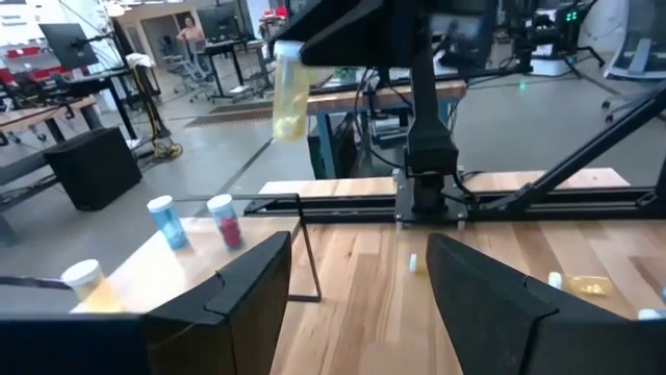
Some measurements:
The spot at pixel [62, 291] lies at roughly 1916 mm from the camera.
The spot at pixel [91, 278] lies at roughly 288 mm from the camera.
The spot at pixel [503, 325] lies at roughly 69 mm from the camera.
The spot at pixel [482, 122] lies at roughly 3173 mm from the camera.
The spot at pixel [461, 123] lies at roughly 3227 mm from the camera.
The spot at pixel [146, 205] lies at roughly 2702 mm from the camera.
